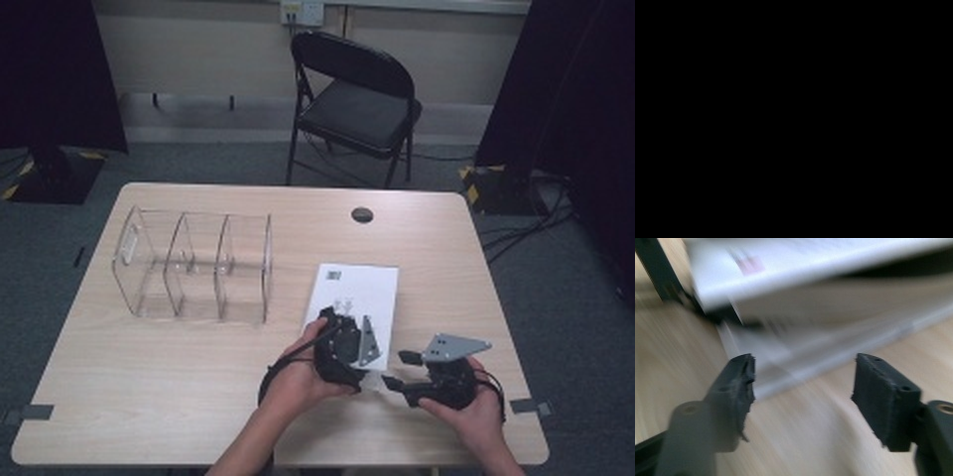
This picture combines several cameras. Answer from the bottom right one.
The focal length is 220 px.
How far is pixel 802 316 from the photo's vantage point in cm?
17.2

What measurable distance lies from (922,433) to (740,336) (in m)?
0.129

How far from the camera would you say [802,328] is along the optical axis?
0.166 metres

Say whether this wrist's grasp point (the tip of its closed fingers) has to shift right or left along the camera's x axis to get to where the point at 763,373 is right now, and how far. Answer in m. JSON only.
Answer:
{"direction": "left", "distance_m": 0.024}

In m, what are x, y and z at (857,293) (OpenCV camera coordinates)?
(0.054, -0.054, 0.187)

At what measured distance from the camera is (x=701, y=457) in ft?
0.148

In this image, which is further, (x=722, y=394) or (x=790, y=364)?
(x=790, y=364)

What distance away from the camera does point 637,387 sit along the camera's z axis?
0.138 m

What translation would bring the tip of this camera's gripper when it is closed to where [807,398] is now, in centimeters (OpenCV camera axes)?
(0.4, 2.0, 2.2)

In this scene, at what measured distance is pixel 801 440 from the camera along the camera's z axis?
12.1 cm

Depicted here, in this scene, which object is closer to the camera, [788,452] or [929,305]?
[788,452]

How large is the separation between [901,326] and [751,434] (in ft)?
0.437

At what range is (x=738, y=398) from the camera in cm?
7.2

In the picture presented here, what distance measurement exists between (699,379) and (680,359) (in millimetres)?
24

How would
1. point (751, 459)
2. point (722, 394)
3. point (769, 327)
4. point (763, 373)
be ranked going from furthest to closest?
point (769, 327) > point (763, 373) > point (751, 459) > point (722, 394)

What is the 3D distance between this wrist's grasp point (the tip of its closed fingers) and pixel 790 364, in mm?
36

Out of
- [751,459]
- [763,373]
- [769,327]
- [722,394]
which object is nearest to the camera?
[722,394]

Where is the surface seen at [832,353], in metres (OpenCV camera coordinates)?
(0.027, -0.002, 0.153)

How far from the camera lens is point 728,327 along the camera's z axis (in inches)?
6.54

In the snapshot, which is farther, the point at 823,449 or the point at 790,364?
the point at 790,364

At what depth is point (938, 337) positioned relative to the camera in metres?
0.161

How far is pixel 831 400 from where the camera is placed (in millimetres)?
134

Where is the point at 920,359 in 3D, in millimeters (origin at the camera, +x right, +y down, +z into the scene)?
(86, 2, 150)

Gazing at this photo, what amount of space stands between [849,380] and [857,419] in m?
0.025

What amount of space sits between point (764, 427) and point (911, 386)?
0.083m

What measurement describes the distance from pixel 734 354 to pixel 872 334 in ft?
0.332

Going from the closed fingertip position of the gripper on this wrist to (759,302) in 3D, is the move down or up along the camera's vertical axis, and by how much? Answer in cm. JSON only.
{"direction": "up", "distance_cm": 5.3}
